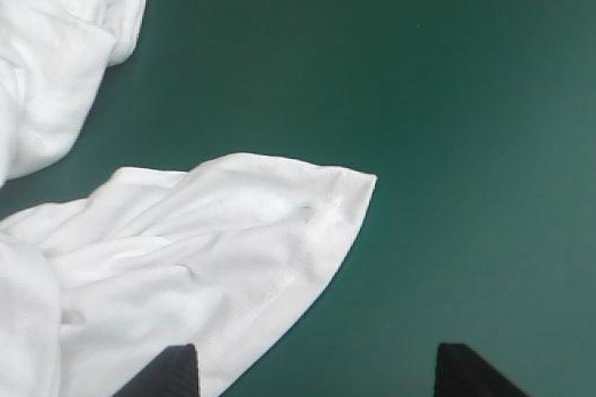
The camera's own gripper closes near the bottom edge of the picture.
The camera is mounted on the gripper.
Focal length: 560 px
**Question:** Distance from the end of the fingers to the T-shirt @ (89, 286), please. (in centimeters)
**Answer:** 17.2 cm

